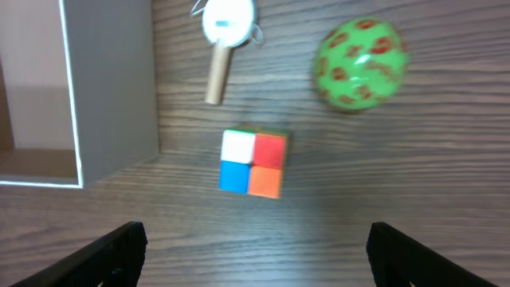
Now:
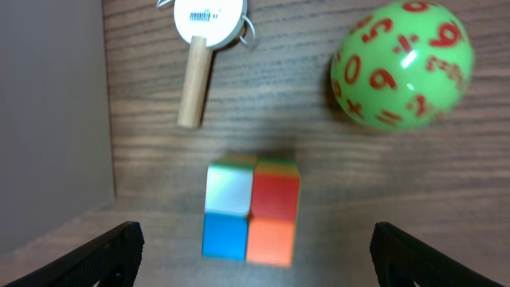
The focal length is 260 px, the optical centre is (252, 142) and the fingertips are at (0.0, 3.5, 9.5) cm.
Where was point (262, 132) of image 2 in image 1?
[265, 108]
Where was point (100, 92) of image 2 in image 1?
[148, 78]
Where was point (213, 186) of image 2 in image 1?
[226, 145]
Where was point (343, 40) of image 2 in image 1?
[320, 44]
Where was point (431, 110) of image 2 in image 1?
[374, 95]
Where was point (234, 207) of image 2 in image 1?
[241, 159]
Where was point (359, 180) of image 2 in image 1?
[335, 145]
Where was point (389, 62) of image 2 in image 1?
[344, 62]
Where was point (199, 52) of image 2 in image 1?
[221, 49]
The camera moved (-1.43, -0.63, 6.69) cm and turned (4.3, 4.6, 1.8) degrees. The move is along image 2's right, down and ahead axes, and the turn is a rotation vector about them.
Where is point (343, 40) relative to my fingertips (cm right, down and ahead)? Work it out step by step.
Match in image 1: (320, 44)
Lens distortion: small
With the camera's turn undone = (320, 44) rotated by (-4.3, -4.6, -1.8) degrees = (294, 65)
Parallax in x = 294 - 343 = -49 px
Pixels from centre = 294 - 252 = 42 px
Depth = (focal length × move right - pixels from centre × move ahead) / parallax = (260 × (-1.43) - 42 × 6.69) / (-49) = (-371.8 - 280.98) / (-49) = -652.78 / (-49) = 13.3 cm
Right of the camera = (x - centre x) × depth / focal length = (343 - 252) × 13.3 / 260 = 4.7 cm
Down from the camera = (y - centre y) × depth / focal length = (40 - 142) × 13.3 / 260 = -5.2 cm
From the fingertips = (right, down, depth) - fingertips = (4.7, -5.2, 13.3) - (0.0, 3.5, 9.5) = (4.7, -8.7, 3.8) cm
Would closing now pinch that exact spot? no
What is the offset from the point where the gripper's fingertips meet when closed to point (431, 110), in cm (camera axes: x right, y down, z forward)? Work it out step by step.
Match in image 1: (374, 95)
Lens distortion: small
With the camera's turn undone = (374, 95) rotated by (-4.3, -4.6, -1.8) degrees = (347, 113)
Parallax in x = 347 - 431 = -84 px
Pixels from centre = 347 - 252 = 95 px
Depth = (focal length × move right - pixels from centre × move ahead) / parallax = (260 × (-1.43) - 95 × 6.69) / (-84) = (-371.8 - 635.55) / (-84) = -1007.35 / (-84) = 12.0 cm
Right of the camera = (x - centre x) × depth / focal length = (431 - 252) × 12.0 / 260 = 8.3 cm
Down from the camera = (y - centre y) × depth / focal length = (110 - 142) × 12.0 / 260 = -1.5 cm
From the fingertips = (right, down, depth) - fingertips = (8.3, -1.5, 12.0) - (0.0, 3.5, 9.5) = (8.3, -5.0, 2.5) cm
Would closing now pinch that exact spot? no
